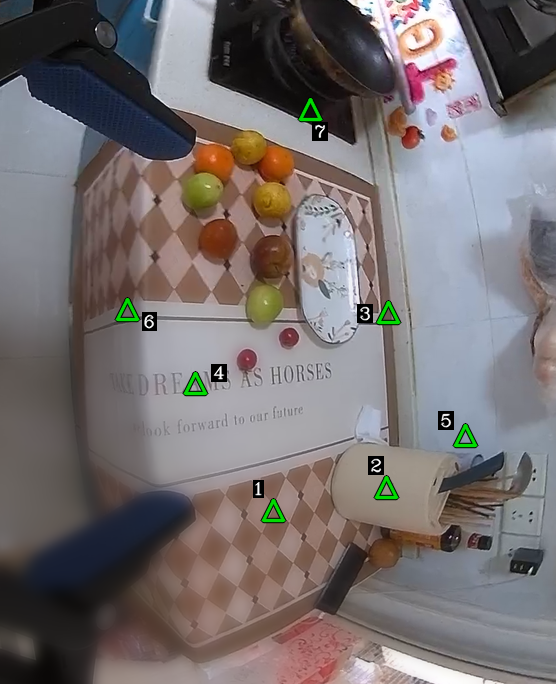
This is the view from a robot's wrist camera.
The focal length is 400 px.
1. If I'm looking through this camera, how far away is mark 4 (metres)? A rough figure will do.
approx. 0.55 m
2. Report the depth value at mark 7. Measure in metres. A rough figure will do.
approx. 0.75 m
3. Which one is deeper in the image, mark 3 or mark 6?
mark 3
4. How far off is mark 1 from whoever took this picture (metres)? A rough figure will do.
approx. 0.62 m
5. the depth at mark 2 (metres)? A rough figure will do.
approx. 0.63 m
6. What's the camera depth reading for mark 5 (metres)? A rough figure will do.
approx. 0.75 m
